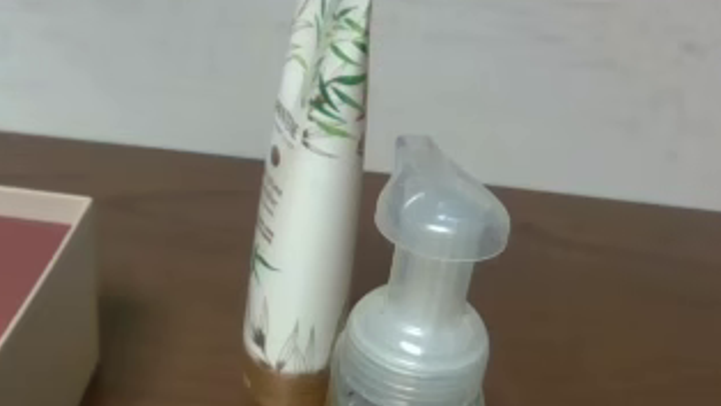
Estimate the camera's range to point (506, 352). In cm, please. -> 42.8 cm
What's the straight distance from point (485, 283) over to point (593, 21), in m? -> 0.232 m
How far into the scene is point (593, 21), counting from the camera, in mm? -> 591 mm
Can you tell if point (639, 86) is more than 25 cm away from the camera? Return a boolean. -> true
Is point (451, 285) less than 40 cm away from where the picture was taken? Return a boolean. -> true
